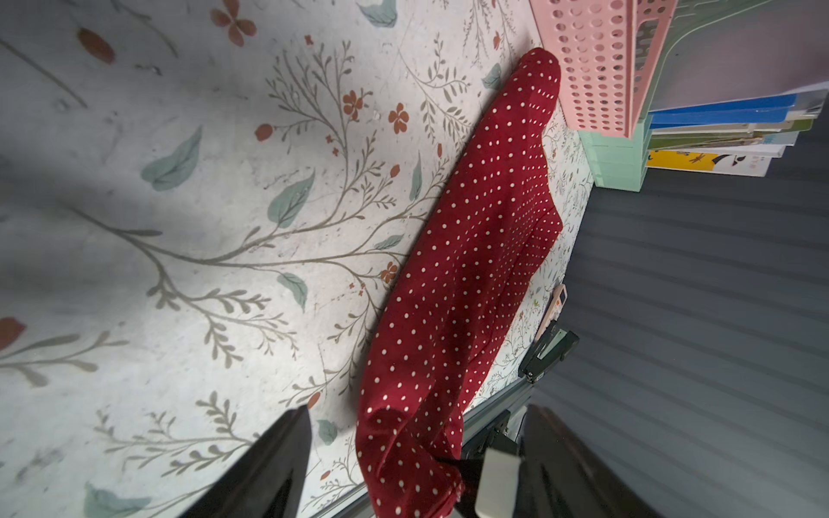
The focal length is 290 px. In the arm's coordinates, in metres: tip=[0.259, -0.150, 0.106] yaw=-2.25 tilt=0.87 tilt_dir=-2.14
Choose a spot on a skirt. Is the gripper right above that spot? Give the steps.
Skirt: pixel (471, 269)
Going straight down, the gripper lands at: (277, 316)
Offset right in the picture ~ 0.176 m
Offset up in the picture ~ -0.030 m (measured parallel to the ground, though from here the point appears above the landing spot)
Picture right, in the arm's axes = (cos(yaw), sin(yaw)) = (cos(-2.25), sin(-2.25)) = (-0.628, -0.778)
Picture up, in the arm's axes = (-sin(yaw), cos(yaw)) = (0.778, -0.628)
Move = offset right * picture right + offset up * picture up = 0.176 * (-0.628, -0.778) + (-0.030) * (0.778, -0.628) = (-0.134, -0.118) m
Target = tip + move = (0.259, -0.150) + (-0.134, -0.118) = (0.125, -0.268) m
Distance to move = sqrt((-0.134)**2 + (-0.118)**2) = 0.179 m
Lined up (within 0.02 m)? 0.179 >= 0.02, so no
